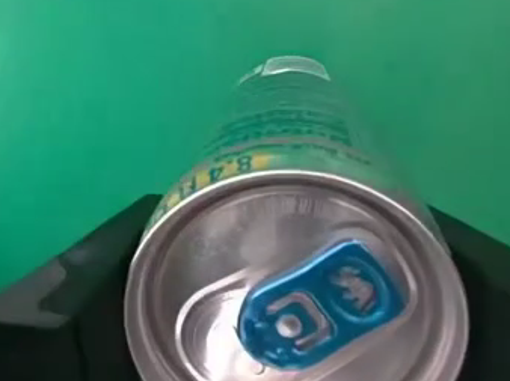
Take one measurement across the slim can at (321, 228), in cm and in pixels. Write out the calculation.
Physical size ~ 3.9 cm
Edges: (147, 228), (435, 228)
Apparent size = 435 - 147 = 288 px
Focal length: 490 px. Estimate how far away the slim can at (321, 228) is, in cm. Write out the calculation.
Distance from the camera = focal length * physical size / apparent size = 490 * 3.9 / 288 = 6.6 cm
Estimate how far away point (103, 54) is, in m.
0.234
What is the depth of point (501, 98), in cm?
21.5
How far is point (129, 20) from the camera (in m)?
0.230
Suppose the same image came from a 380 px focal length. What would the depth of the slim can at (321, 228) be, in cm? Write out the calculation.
Distance from the camera = focal length * physical size / apparent size = 380 * 3.9 / 288 = 5.1 cm
